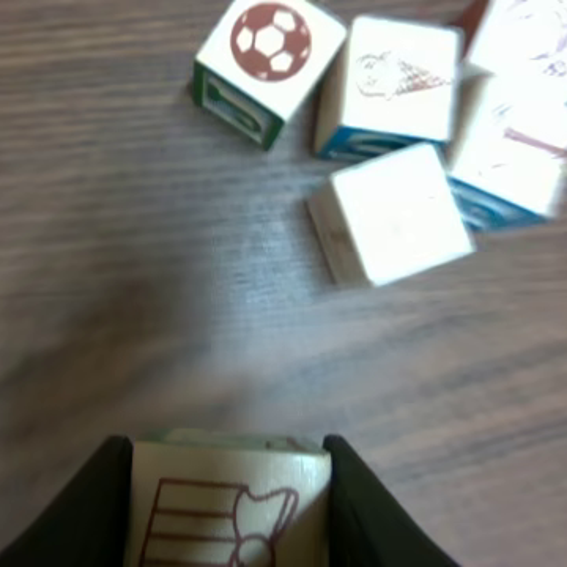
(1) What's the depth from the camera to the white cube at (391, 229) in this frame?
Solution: about 13.2 cm
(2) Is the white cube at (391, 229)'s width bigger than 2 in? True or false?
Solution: false
